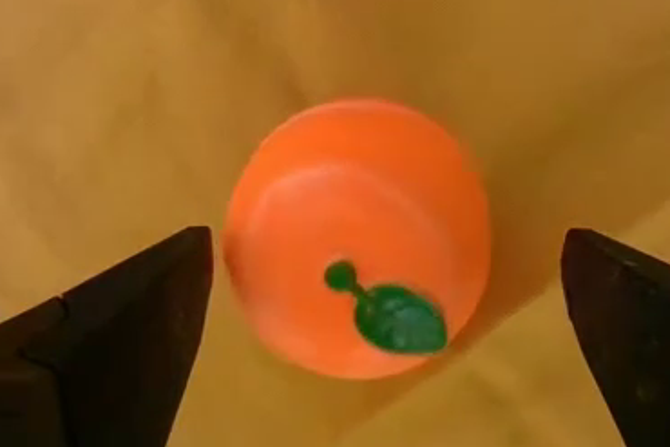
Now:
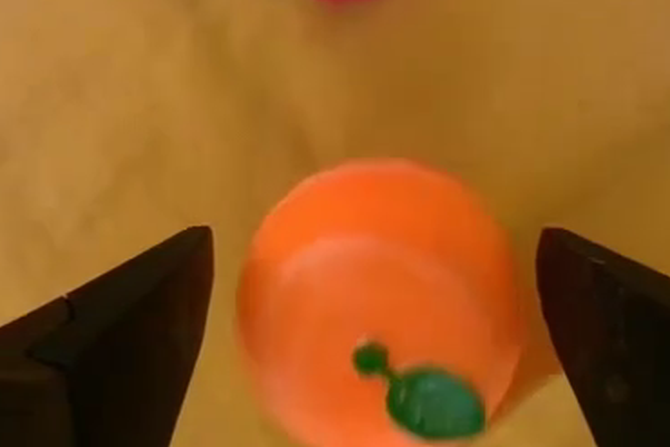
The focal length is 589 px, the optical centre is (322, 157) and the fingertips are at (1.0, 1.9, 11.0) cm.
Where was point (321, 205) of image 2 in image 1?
[302, 142]
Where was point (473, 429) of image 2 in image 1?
[438, 345]
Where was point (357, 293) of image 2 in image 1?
[331, 219]
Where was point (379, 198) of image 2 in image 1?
[357, 135]
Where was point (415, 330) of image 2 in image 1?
[382, 252]
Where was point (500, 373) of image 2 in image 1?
[465, 296]
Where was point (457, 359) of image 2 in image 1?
[421, 279]
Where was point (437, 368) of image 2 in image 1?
[402, 286]
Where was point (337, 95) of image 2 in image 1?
[325, 37]
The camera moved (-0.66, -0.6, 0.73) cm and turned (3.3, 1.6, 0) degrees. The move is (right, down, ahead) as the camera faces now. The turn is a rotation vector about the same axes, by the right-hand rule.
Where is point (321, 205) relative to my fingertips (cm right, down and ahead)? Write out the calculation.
Match in image 1: (302, 142)
Lens distortion: small
Without the rotation = (302, 142) rotated by (-3.3, -1.6, 0) degrees = (286, 176)
Disparity in x = 286 - 321 = -35 px
Pixels from centre = 286 - 322 = -36 px
Depth = (focal length * move right - pixels from centre * move ahead) / disparity = (589 * (-0.66) - (-36) * 0.73) / (-35) = (-388.74 - (-26.28)) / (-35) = -362.46 / (-35) = 10.4 cm
Right of the camera = (x - centre x) * depth / focal length = (321 - 322) * 10.4 / 589 = 0.0 cm
Down from the camera = (y - centre y) * depth / focal length = (205 - 157) * 10.4 / 589 = 0.8 cm
From the fingertips = (right, down, depth) - fingertips = (0.0, 0.8, 10.4) - (1.0, 1.9, 11.0) = (-1.0, -1.1, -0.6) cm
Between the fingers? maybe
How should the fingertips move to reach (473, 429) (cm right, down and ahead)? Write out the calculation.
Match in image 1: (438, 345)
Lens distortion: small
Without the rotation = (438, 345) rotated by (-3.3, -1.6, 0) degrees = (423, 382)
Disparity in x = 423 - 473 = -50 px
Pixels from centre = 423 - 322 = 101 px
Depth = (focal length * move right - pixels from centre * move ahead) / disparity = (589 * (-0.66) - 101 * 0.73) / (-50) = (-388.74 - 73.73) / (-50) = -462.47 / (-50) = 9.2 cm
Right of the camera = (x - centre x) * depth / focal length = (473 - 322) * 9.2 / 589 = 2.4 cm
Down from the camera = (y - centre y) * depth / focal length = (429 - 157) * 9.2 / 589 = 4.2 cm
From the fingertips = (right, down, depth) - fingertips = (2.4, 4.2, 9.2) - (1.0, 1.9, 11.0) = (1.4, 2.3, -1.8) cm
Between the fingers? maybe
